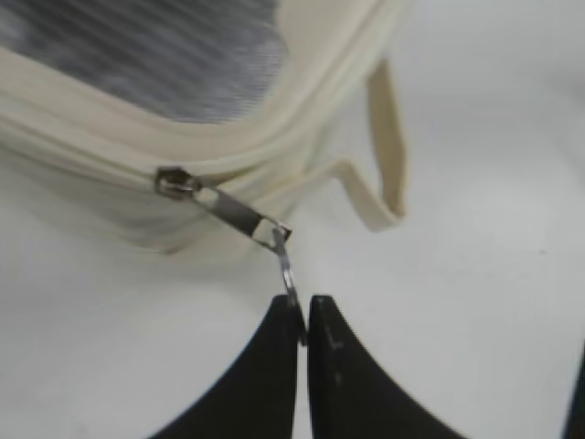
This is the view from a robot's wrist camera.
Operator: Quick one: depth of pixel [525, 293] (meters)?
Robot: around 0.204 m
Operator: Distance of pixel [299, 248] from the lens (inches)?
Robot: around 8.0 in
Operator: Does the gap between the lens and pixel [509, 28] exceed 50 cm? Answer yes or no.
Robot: no
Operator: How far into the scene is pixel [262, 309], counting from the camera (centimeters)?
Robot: around 19.6 cm
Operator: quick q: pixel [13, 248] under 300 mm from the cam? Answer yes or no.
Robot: yes
